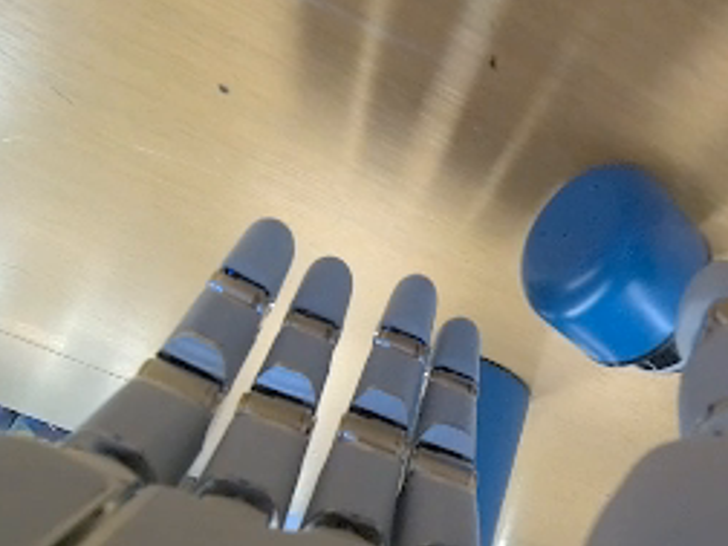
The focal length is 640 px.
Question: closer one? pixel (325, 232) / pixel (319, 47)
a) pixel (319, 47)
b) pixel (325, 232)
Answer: a) pixel (319, 47)

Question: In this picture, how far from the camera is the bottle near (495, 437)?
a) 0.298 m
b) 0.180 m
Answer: a) 0.298 m

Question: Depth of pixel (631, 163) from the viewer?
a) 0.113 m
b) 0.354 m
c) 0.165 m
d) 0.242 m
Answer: c) 0.165 m

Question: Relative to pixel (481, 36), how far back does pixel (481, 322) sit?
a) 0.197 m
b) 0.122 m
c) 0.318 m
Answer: b) 0.122 m

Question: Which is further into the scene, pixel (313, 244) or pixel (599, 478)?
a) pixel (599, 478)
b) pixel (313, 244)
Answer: a) pixel (599, 478)

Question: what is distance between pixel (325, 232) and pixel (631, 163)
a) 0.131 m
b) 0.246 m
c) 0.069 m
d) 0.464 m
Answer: a) 0.131 m

